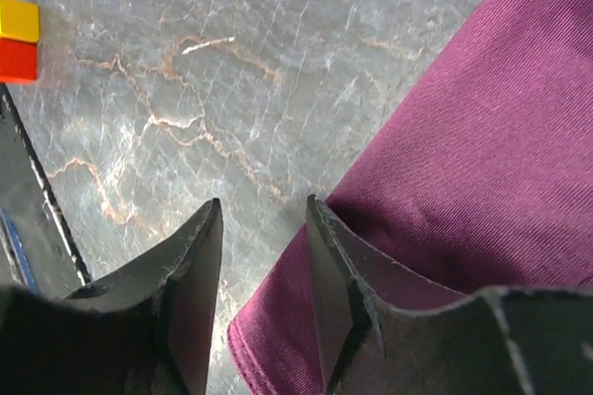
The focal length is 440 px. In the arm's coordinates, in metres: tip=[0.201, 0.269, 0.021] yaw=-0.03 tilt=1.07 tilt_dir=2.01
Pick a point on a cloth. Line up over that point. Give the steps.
Cloth: at (521, 178)
Going straight down, the gripper lands at: (292, 205)
Offset right in the image ≈ 0.076 m
Offset up in the image ≈ 0.011 m
Image right, in the arm's axes = (cos(yaw), sin(yaw)) = (cos(-0.03), sin(-0.03)) = (1.000, -0.030)
Image up, in the arm's axes = (-sin(yaw), cos(yaw)) = (0.030, 1.000)
Move = offset right × image right + offset up × image up = 0.076 × (1.000, -0.030) + 0.011 × (0.030, 1.000) = (0.076, 0.009) m
New position = tip + move = (0.201, 0.269) + (0.076, 0.009) = (0.277, 0.278) m
Distance to move = √(0.076² + 0.009²) = 0.077 m
Lined up before moving (within 0.02 m)? 0.077 ≥ 0.02, so no
